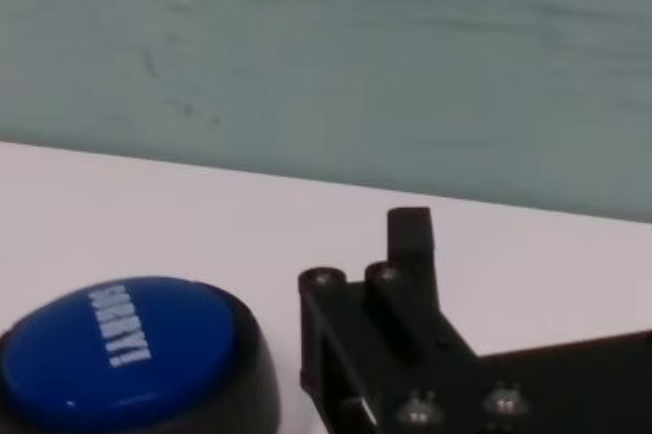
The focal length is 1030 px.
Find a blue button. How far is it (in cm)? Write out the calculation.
Position in the image: (120, 356)
Opposite edges: (4, 378), (233, 332)
Apparent size = √((233 − 4)² + (378 − 332)²) = 234 px
Physical size ≈ 6.2 cm
Depth = focal length × physical size / apparent size = 1030 × 6.2 / 234 = 27.3 cm
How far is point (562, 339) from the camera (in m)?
0.347
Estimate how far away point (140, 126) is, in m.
0.494
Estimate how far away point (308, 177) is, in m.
0.471
